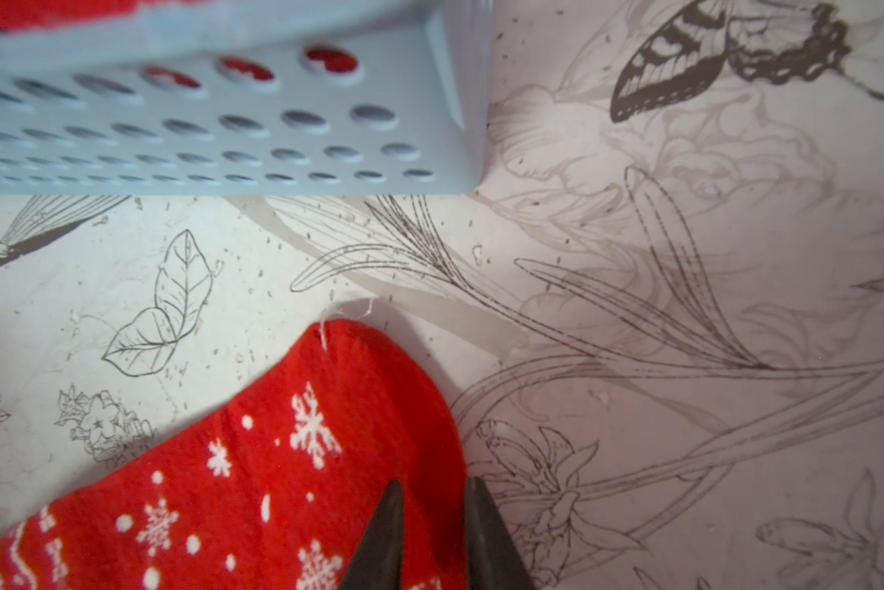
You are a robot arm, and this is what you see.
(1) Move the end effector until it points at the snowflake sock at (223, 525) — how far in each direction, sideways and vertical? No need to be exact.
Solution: left: 3 inches and down: 1 inch
